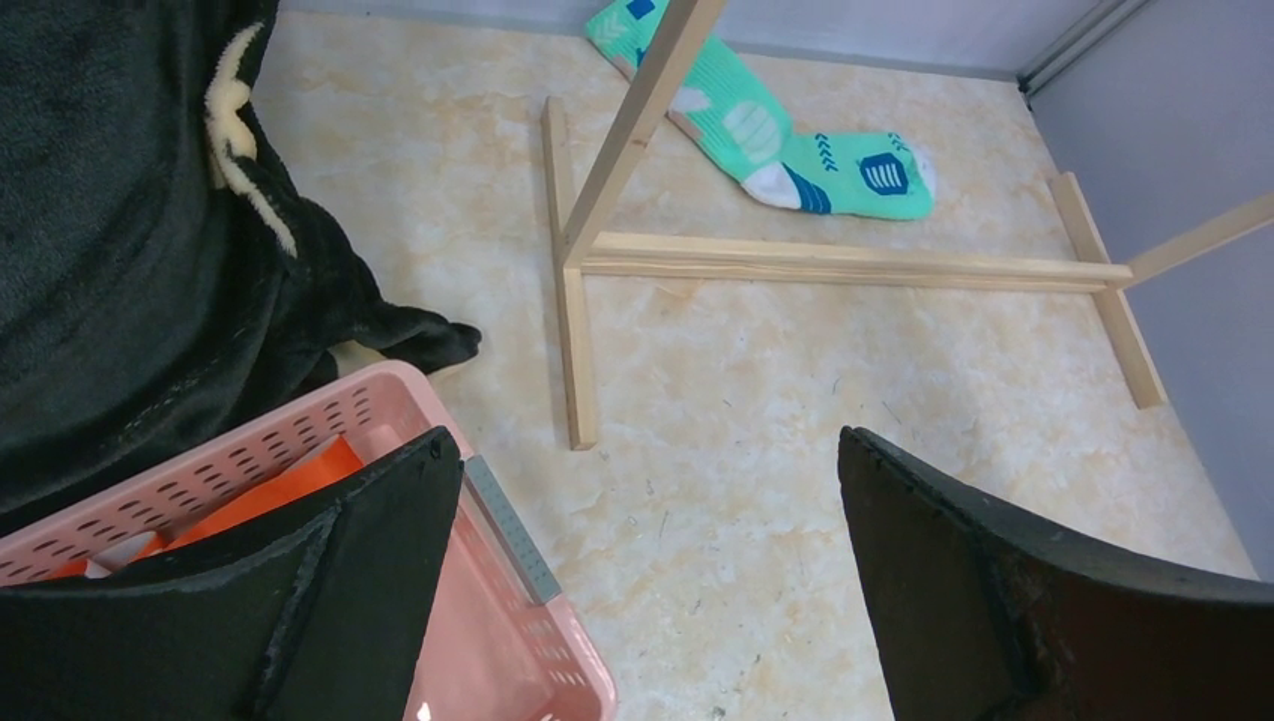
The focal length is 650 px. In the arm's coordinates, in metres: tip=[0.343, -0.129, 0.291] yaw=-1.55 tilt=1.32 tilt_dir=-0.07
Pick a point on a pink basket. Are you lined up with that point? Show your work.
Pink basket: pixel (511, 667)
Where the gripper would land if lowered straight down: (521, 560)
Gap right in the picture ≈ 0.011 m
Gap up in the picture ≈ -0.048 m
Picture right, in the arm's axes = (cos(yaw), sin(yaw)) = (cos(-1.55), sin(-1.55)) = (0.021, -1.000)
Picture up, in the arm's axes = (-sin(yaw), cos(yaw)) = (1.000, 0.021)
Move = gap right × picture right + gap up × picture up = 0.011 × (0.021, -1.000) + (-0.048) × (1.000, 0.021) = (-0.048, -0.012) m
New position = tip + move = (0.343, -0.129) + (-0.048, -0.012) = (0.295, -0.141) m
Length of the move = √((-0.048)² + (-0.012)²) = 0.049 m
Lined up (within 0.02 m)? 0.049 ≥ 0.02, so no
